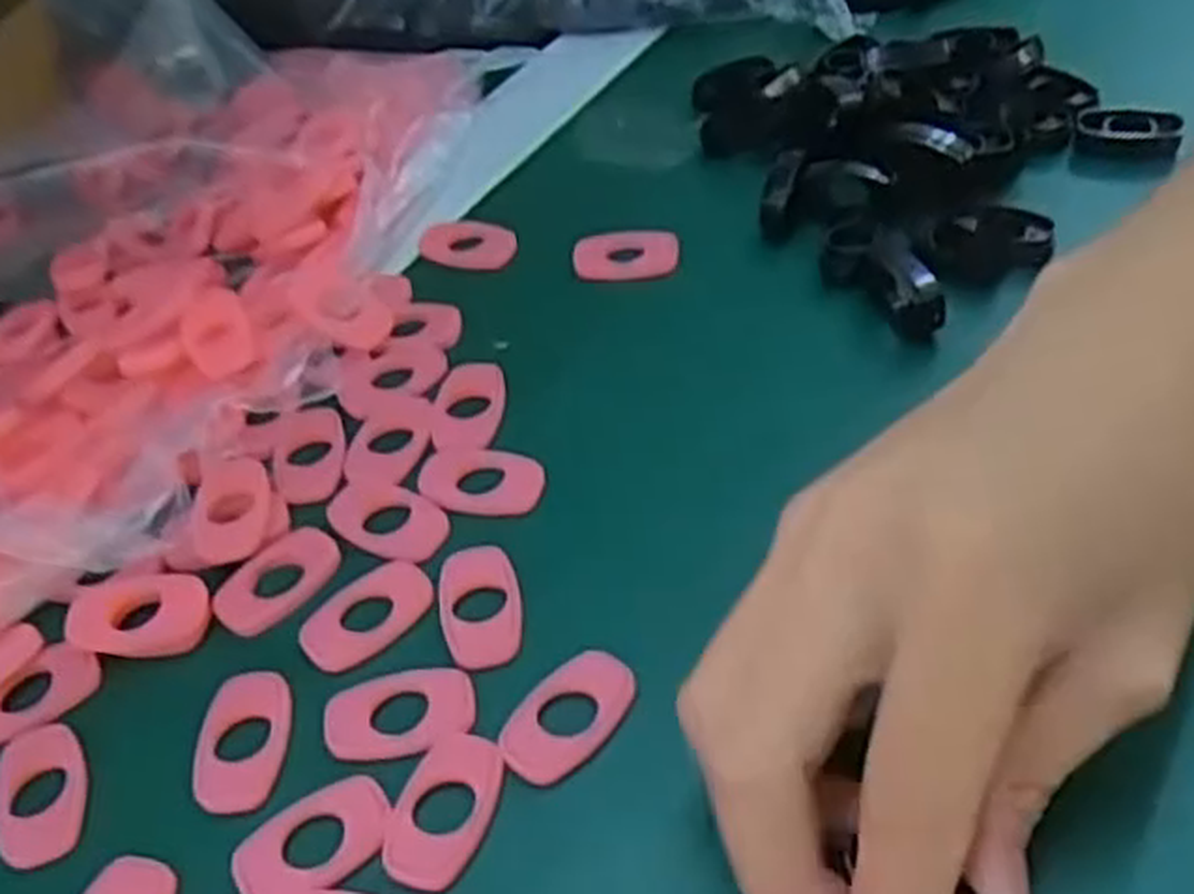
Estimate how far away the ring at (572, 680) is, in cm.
25.1
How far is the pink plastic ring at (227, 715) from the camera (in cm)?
25.6
